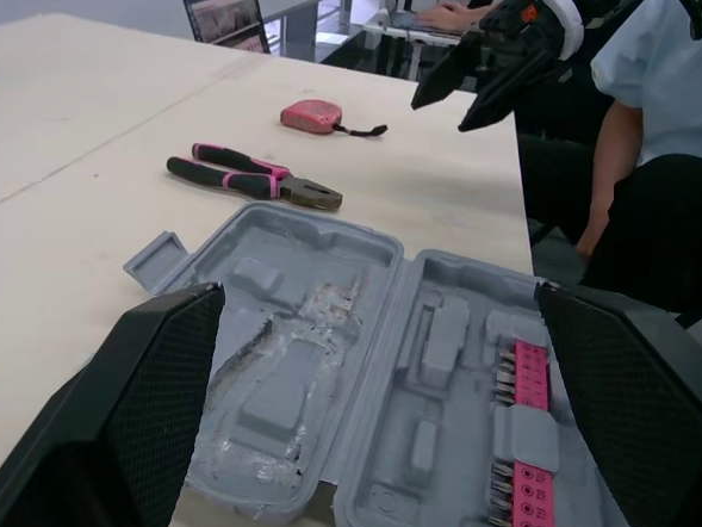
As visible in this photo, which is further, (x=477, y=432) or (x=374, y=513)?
(x=477, y=432)

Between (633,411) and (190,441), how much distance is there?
0.238 feet

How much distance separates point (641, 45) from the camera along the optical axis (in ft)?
2.579

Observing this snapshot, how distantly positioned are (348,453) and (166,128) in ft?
1.349

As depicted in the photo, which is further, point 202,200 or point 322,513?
point 202,200

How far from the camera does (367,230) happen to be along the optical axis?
1.083 feet

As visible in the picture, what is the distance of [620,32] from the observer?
81.4 cm

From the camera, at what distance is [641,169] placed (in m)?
0.797

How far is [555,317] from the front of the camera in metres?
0.096

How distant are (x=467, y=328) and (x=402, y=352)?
1.82 inches

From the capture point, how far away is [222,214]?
0.370m

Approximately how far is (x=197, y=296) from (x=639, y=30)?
3.111ft

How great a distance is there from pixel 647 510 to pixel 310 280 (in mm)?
242

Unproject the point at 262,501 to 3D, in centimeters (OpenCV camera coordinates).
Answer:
(-3.6, 9.6, 18.8)

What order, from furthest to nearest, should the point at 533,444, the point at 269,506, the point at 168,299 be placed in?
the point at 533,444
the point at 269,506
the point at 168,299

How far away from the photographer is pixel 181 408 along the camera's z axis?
0.078 metres

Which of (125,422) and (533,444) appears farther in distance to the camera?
(533,444)

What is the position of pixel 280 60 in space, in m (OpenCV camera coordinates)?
(-0.114, -0.328, 0.747)

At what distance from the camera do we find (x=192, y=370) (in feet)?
0.273

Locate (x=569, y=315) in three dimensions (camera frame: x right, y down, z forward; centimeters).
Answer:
(4.2, 1.0, 9.1)

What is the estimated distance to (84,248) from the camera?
31.6cm

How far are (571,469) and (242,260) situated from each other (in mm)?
212

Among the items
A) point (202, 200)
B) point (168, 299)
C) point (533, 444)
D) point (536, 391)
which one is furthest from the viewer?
point (202, 200)
